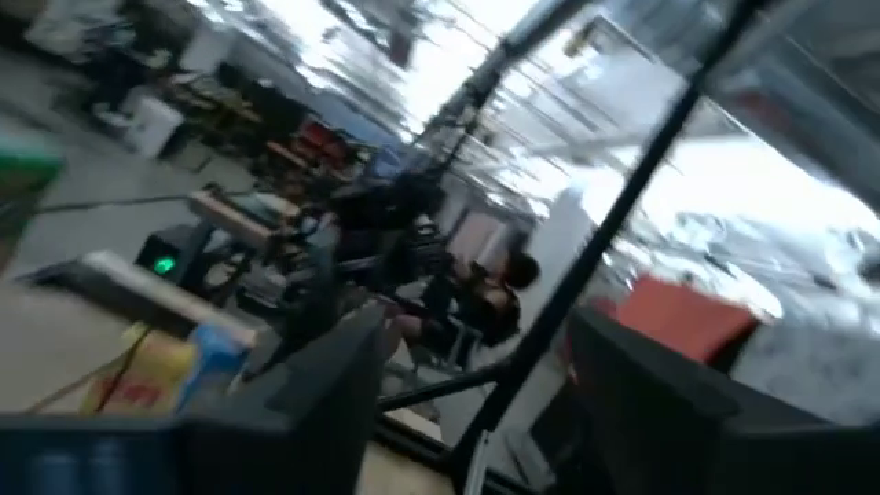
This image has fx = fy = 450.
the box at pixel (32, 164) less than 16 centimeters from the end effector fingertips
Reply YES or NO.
NO.
